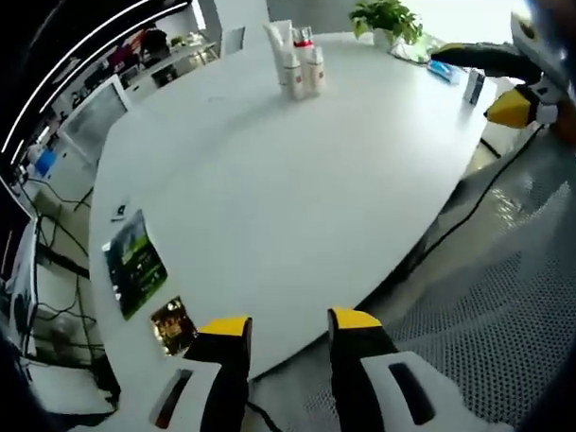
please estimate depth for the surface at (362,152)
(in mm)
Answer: Close to 282 mm.
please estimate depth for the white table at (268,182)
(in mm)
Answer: Close to 272 mm.
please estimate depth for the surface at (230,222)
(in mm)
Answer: Close to 247 mm.
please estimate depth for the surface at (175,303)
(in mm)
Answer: Close to 200 mm.
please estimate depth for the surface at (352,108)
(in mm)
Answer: Close to 349 mm.
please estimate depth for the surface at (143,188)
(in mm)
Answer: Close to 312 mm.
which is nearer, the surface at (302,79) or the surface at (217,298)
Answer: The surface at (217,298) is closer to the camera.
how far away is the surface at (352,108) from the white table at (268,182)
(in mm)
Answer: About 245 mm.
